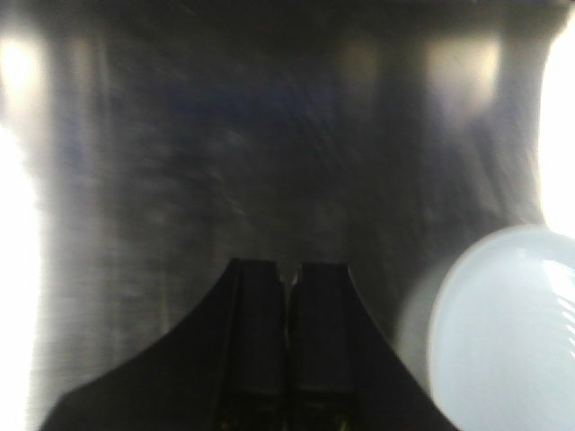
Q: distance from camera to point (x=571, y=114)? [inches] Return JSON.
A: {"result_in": 13.8}
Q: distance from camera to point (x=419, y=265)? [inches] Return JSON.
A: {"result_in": 11.1}
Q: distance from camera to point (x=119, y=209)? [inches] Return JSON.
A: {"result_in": 10.5}
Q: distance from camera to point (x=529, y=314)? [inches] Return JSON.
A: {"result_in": 11.1}
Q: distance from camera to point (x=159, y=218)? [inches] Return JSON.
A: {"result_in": 10.5}
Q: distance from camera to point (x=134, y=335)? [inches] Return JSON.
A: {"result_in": 9.5}
